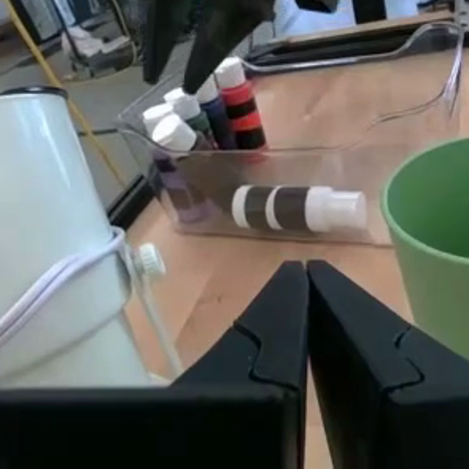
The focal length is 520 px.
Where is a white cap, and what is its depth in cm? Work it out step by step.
Position in the image: (175, 135)
Edge pixels: (159, 121), (189, 150)
Size in the image = √((189 − 159)² + (150 − 121)²) = 42 px
Real size ≈ 3.3 cm
Distance from the camera = focal length × real size / size in the image = 520 × 3.3 / 42 = 40.9 cm
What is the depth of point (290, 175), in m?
0.359
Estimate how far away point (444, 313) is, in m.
0.176
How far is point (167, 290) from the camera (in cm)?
38.2
